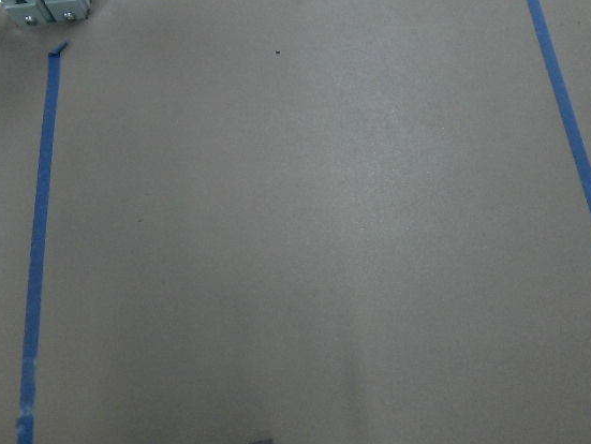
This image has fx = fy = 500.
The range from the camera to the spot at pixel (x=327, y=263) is thirty-five centimetres.
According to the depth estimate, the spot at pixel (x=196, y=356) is thirty-two centimetres from the camera.
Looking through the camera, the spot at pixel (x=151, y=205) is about thirty-six centimetres away.
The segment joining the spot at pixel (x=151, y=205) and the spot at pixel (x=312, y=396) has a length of eighteen centimetres.
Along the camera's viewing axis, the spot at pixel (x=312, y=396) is thirty-two centimetres out.
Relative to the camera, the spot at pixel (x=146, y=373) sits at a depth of thirty-two centimetres.
